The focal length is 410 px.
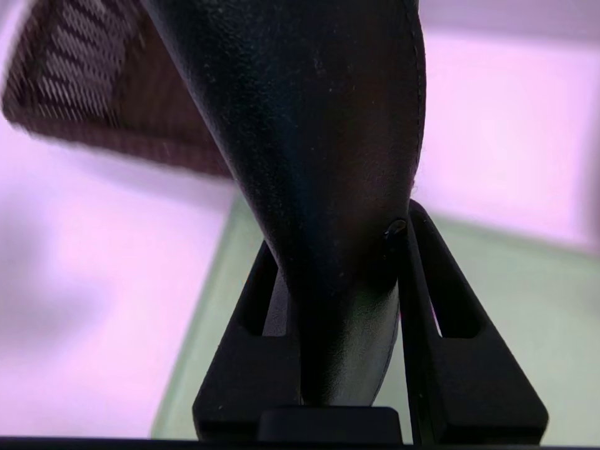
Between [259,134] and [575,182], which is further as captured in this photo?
[575,182]

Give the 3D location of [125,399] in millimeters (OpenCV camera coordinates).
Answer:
(-154, 154, 359)

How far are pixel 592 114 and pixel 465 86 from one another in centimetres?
9.8

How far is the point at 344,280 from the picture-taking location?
0.273 feet

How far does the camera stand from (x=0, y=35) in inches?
21.04

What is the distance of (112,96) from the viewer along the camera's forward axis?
1.381 feet

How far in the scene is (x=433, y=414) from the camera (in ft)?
0.218

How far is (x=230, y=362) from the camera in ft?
0.240

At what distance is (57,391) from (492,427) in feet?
1.405

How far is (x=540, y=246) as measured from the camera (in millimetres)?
288

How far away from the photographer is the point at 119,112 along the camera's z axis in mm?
423

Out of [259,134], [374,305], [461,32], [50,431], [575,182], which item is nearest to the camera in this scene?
[259,134]

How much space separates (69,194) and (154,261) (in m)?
0.136

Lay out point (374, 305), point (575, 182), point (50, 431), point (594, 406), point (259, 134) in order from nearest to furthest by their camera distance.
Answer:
point (259, 134) → point (374, 305) → point (594, 406) → point (575, 182) → point (50, 431)

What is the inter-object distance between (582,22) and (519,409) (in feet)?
1.109

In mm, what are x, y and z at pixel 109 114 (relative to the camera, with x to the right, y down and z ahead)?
(-194, -113, 417)

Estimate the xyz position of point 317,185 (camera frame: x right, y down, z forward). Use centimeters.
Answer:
(0.3, -0.7, 6.9)

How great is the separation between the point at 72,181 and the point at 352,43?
1.474ft

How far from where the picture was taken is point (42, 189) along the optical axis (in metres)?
0.447

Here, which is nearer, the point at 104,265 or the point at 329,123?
the point at 329,123

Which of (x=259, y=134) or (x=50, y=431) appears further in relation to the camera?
(x=50, y=431)

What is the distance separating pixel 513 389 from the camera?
6.5 centimetres

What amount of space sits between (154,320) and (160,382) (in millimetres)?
54
